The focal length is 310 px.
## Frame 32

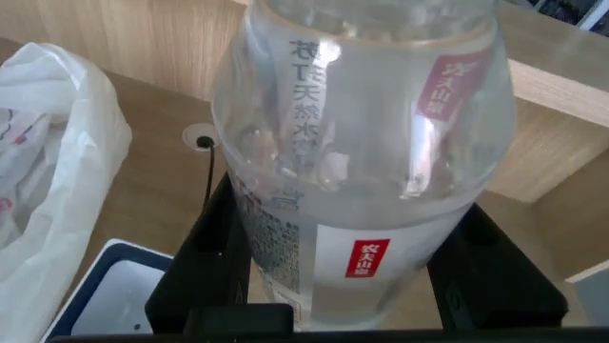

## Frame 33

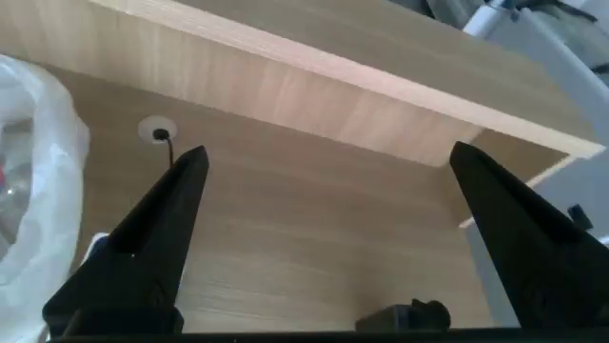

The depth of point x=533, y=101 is 41.4 cm.
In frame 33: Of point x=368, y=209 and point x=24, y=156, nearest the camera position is point x=24, y=156.
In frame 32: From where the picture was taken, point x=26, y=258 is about 23.6 cm away.
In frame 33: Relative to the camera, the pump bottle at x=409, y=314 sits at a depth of 35.0 cm.
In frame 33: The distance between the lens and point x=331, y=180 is 57.0 cm.
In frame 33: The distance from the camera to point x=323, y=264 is 46.6 cm.
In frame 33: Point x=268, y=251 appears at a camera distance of 44.9 cm.
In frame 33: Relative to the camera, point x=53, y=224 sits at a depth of 30.4 cm.
